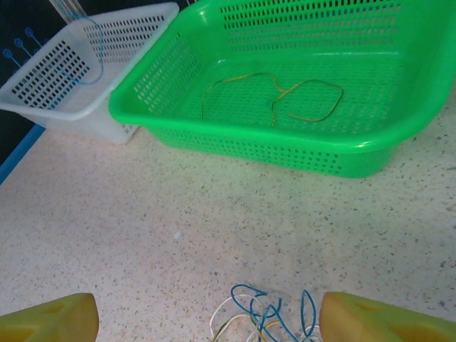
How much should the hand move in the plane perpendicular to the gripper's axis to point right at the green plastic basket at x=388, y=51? The offset is 227 mm to the right and 62 mm up.
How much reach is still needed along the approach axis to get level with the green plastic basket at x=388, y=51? Around 354 mm to go.
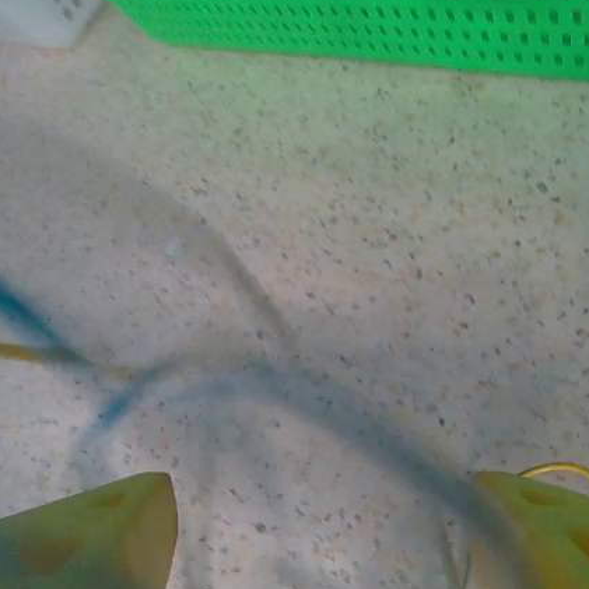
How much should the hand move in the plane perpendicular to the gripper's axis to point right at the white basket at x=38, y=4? The offset is 178 mm to the left and 87 mm up.
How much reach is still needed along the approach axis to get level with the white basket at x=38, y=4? Around 324 mm to go.
